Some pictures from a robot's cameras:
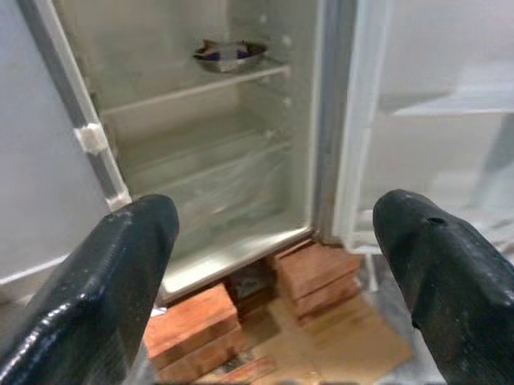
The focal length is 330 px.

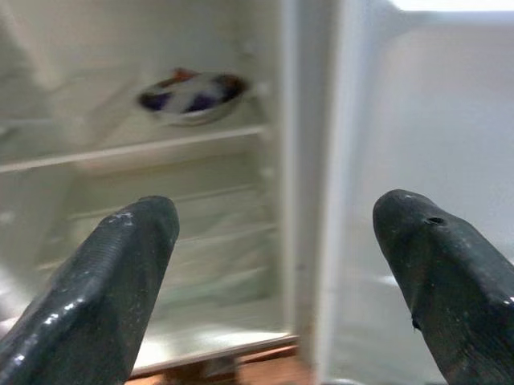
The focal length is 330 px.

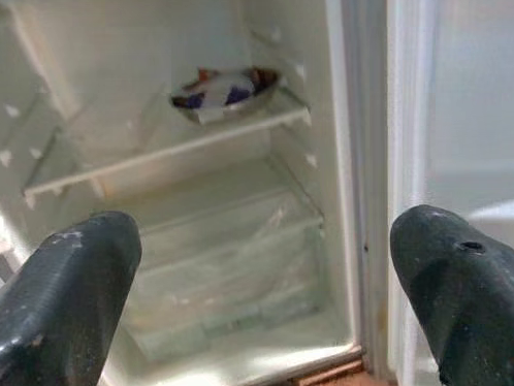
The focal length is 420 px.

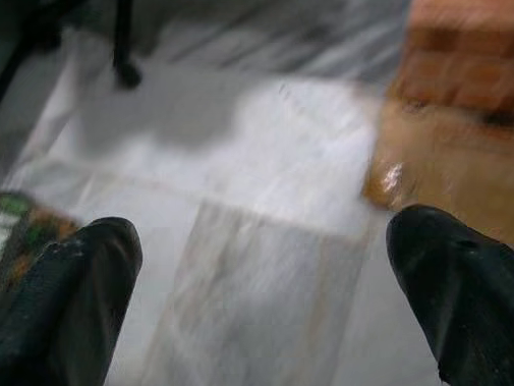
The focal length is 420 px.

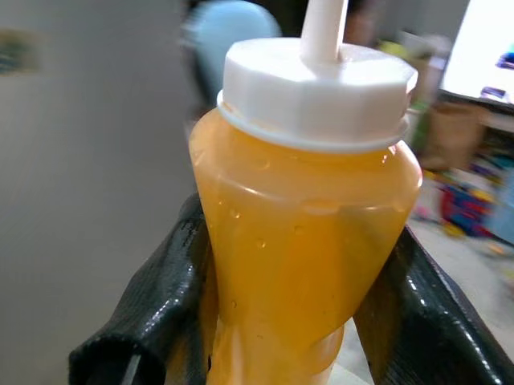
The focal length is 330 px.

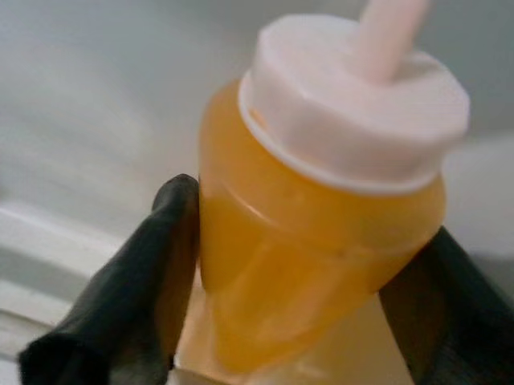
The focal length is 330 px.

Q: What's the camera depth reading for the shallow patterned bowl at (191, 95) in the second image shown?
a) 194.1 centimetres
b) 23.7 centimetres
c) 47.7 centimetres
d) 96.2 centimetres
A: c
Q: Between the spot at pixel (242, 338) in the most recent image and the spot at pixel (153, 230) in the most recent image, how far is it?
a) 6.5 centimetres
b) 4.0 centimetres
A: b
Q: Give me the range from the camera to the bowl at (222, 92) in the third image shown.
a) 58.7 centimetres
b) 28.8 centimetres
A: a
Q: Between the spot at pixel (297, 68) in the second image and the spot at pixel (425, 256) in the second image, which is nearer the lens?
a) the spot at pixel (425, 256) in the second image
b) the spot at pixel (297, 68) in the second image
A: a
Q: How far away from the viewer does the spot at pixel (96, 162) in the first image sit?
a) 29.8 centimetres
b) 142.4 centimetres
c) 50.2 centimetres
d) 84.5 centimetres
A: c
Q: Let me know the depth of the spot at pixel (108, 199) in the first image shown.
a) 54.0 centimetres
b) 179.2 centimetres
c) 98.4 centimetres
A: a
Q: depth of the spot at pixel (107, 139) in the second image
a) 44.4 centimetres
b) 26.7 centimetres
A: a
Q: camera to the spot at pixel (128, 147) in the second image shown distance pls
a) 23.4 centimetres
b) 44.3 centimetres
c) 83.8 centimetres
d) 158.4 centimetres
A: b
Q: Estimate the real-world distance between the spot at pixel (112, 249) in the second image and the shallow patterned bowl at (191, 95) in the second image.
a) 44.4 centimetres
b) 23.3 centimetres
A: a
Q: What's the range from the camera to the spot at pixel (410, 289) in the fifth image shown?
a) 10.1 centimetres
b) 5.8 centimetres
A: b
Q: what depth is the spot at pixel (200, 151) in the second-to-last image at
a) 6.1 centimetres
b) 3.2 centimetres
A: a
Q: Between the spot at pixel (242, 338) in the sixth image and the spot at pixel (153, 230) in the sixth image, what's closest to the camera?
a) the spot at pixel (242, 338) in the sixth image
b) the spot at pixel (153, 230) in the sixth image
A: b
